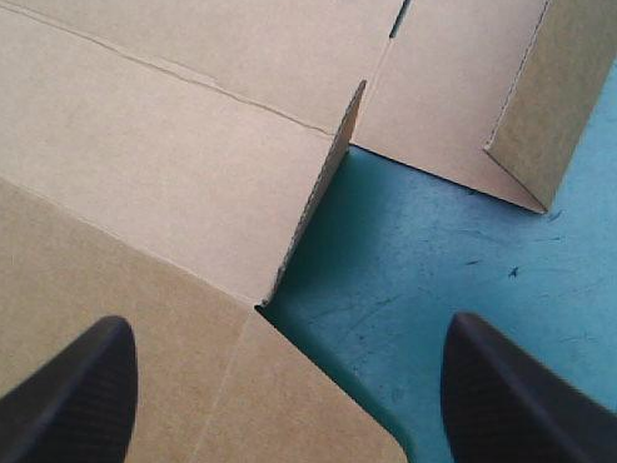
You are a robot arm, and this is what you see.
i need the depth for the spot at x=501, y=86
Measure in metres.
0.314m

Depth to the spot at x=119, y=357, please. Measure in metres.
0.110m

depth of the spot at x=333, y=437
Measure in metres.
0.307m

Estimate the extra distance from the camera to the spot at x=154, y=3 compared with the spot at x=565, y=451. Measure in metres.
0.289m

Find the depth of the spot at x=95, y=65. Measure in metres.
0.369m

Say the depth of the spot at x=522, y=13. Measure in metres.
0.315m

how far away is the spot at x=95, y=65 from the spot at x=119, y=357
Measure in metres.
0.303m

